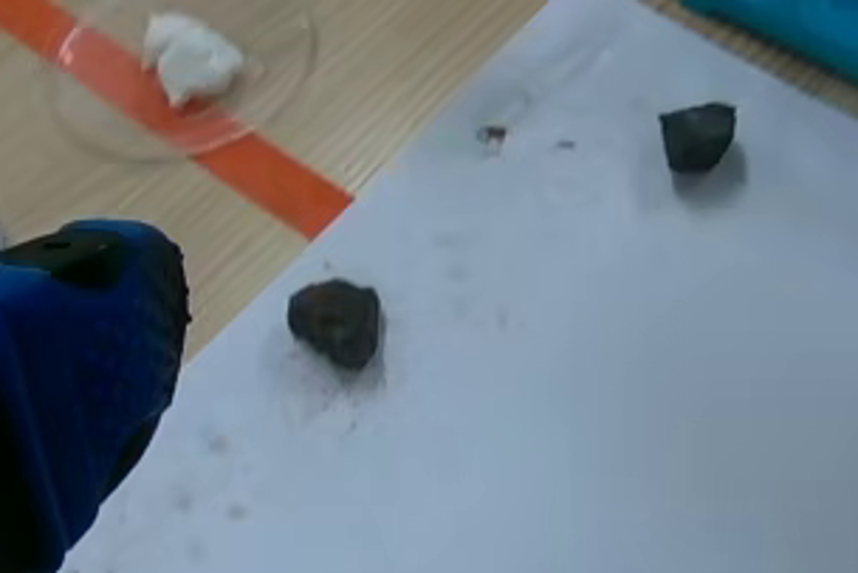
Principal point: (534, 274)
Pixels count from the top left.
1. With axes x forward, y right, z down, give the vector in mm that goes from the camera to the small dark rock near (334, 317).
[298, -54, 12]
